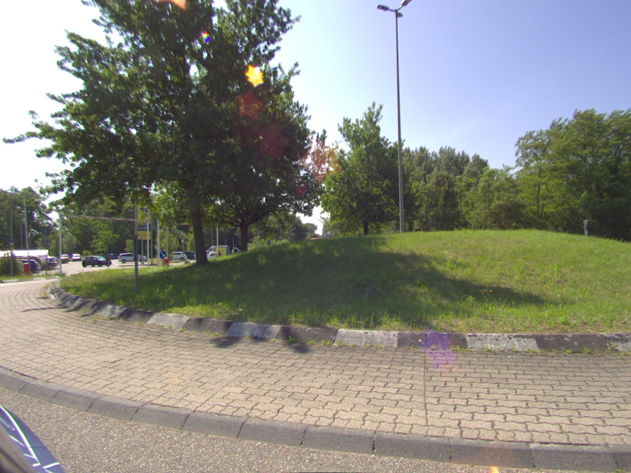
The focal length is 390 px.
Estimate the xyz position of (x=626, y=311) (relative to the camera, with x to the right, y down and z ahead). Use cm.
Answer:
(441, 104, 540)

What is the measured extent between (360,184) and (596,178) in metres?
24.6

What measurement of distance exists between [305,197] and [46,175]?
12.5 m

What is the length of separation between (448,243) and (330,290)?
4.51 meters

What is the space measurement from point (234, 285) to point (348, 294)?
10.3 feet

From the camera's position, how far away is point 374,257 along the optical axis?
33.5 ft

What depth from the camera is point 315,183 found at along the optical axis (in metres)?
22.0

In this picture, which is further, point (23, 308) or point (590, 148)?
point (590, 148)

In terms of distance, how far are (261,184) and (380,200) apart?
49.0ft

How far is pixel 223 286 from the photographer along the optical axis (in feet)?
31.7

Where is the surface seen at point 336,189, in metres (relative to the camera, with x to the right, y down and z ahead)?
(1.36, -2.88, 24.62)

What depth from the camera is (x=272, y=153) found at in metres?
11.9

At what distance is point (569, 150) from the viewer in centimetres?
3862

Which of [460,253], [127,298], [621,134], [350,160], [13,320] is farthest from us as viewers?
[621,134]

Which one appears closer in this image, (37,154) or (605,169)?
(37,154)

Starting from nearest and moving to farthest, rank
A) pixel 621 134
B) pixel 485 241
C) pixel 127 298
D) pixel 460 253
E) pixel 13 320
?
pixel 13 320 < pixel 127 298 < pixel 460 253 < pixel 485 241 < pixel 621 134

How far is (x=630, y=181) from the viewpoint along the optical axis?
119ft

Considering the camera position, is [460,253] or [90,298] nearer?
[90,298]

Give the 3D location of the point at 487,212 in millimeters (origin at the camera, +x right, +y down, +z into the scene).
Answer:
(15110, -2051, 33917)

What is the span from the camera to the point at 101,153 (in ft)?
35.2

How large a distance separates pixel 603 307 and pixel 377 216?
63.6 feet

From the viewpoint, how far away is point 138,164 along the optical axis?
11.8 meters

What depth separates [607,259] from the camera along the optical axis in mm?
9092
